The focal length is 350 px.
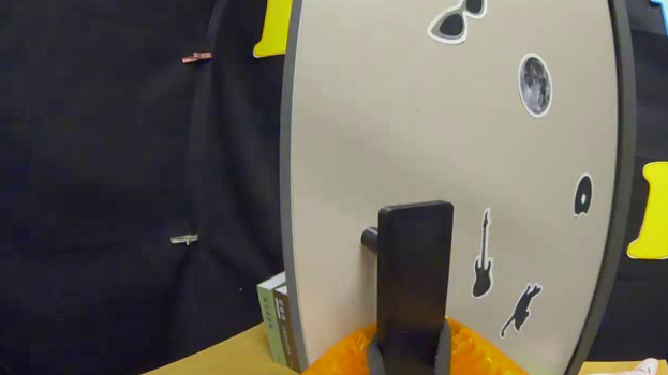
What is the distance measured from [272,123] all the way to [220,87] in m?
0.26

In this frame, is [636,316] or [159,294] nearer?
[636,316]

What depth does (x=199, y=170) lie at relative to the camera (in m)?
1.09

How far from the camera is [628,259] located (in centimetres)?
57.4

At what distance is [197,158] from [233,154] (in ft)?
0.48

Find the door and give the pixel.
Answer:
(409, 128)

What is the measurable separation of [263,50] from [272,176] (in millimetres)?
428

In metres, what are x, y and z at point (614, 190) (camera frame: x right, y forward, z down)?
(0.262, 0.255, 0.006)

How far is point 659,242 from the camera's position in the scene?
528 mm

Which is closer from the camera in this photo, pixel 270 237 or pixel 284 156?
pixel 284 156

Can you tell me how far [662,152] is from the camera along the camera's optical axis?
1.676ft

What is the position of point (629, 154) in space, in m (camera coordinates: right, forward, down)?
(0.273, 0.242, -0.033)

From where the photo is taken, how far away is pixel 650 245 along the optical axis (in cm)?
54.2

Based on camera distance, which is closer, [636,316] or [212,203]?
[636,316]

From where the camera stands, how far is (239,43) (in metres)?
1.01

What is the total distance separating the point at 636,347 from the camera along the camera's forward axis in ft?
1.83

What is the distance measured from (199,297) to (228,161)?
55.1cm

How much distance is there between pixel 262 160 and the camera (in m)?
1.00
